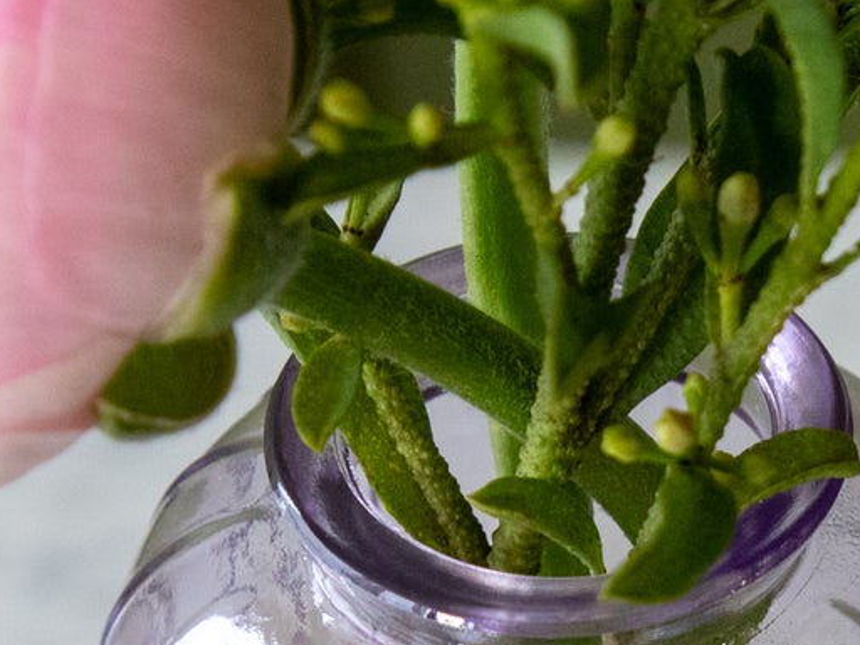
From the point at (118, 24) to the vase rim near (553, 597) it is 7.6 cm.
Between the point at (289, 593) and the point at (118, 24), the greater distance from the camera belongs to the point at (289, 593).
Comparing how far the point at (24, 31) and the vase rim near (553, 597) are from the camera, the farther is the vase rim near (553, 597).
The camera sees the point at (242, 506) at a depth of 39.6 cm.
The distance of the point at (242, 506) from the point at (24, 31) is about 10.6 cm.
